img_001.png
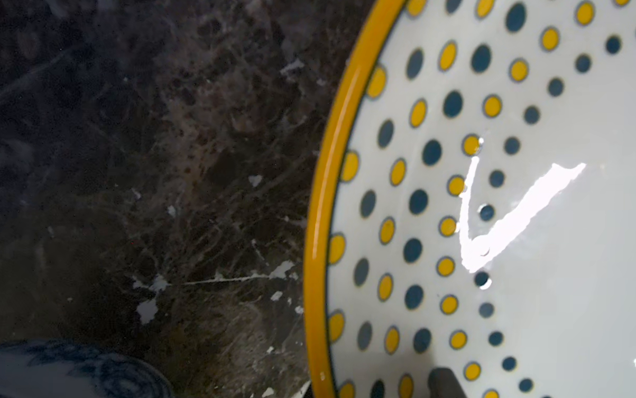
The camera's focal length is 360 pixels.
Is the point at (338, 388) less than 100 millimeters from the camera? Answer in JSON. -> {"answer": true}
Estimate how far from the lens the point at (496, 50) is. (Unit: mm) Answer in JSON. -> {"answer_mm": 77}
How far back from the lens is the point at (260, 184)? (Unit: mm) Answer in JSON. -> {"answer_mm": 137}
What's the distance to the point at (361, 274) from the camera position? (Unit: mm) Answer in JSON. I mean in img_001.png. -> {"answer_mm": 85}
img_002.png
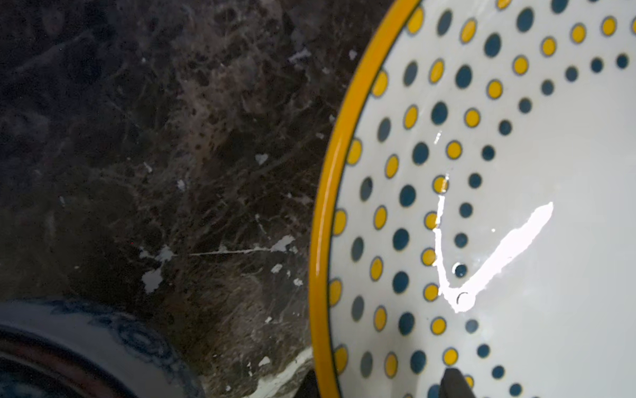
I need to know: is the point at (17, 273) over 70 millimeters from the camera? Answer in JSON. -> {"answer": true}
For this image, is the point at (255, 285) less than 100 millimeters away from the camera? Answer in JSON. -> {"answer": false}
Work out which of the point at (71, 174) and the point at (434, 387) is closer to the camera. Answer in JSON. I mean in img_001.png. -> {"answer": "point at (434, 387)"}
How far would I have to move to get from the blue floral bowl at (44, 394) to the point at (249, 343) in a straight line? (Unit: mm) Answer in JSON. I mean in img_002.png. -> {"answer_mm": 80}
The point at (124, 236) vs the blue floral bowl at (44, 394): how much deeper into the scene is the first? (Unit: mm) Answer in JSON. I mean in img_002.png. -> {"answer_mm": 66}
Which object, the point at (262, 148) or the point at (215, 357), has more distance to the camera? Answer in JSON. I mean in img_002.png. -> {"answer": "point at (215, 357)"}
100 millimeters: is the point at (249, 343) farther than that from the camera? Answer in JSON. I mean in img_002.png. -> {"answer": true}
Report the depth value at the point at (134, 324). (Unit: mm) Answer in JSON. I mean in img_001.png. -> {"answer_mm": 160}
